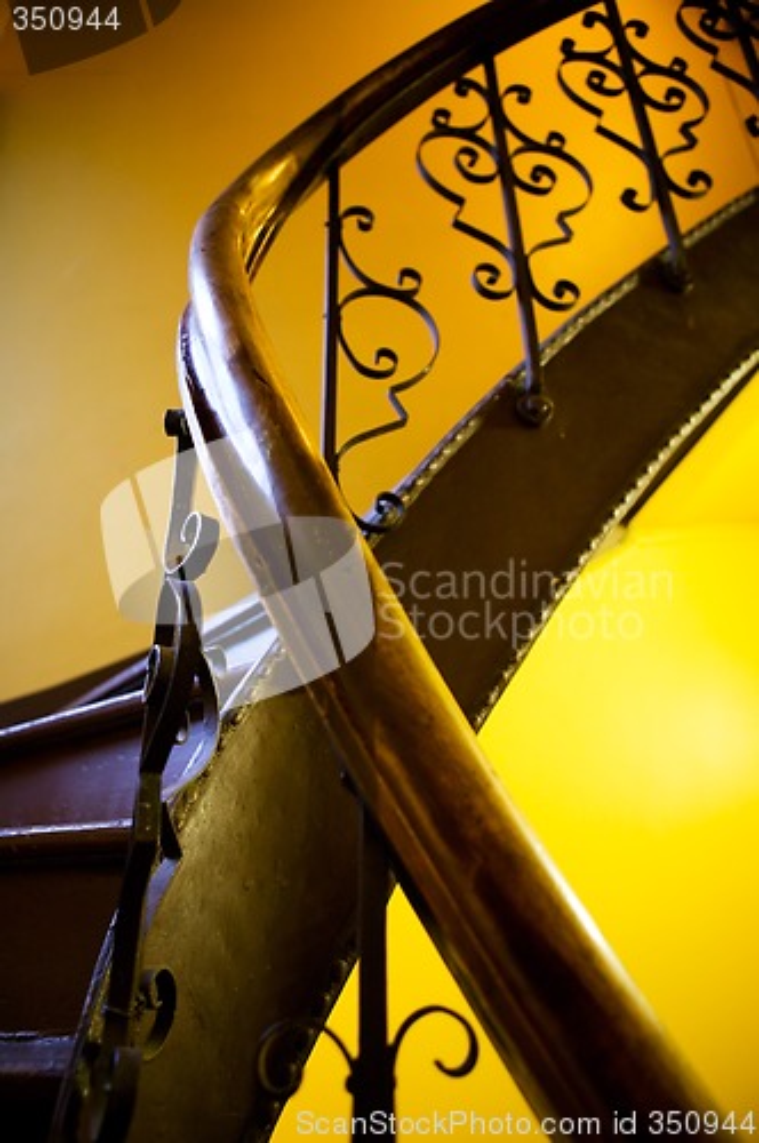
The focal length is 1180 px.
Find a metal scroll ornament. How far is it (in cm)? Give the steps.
Location: (380, 355)
Opposite edges: (364, 206), (382, 531)
Apparent size = √((382 − 364)² + (531 − 206)²) = 325 px
True size ≈ 75.4 cm
Distance from the camera = focal length × true size / apparent size = 1180 × 75.4 / 325 = 273.8 cm
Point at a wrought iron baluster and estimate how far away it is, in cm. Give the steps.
Location: (522, 268)
Opposite edges: (490, 58), (540, 424)
Apparent size = √((540 − 490)² + (424 − 58)²) = 369 px
True size ≈ 83.1 cm
Distance from the camera = focal length × true size / apparent size = 1180 × 83.1 / 369 = 265.7 cm
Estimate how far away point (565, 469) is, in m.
2.643
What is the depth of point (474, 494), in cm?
255.3
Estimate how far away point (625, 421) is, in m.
2.743
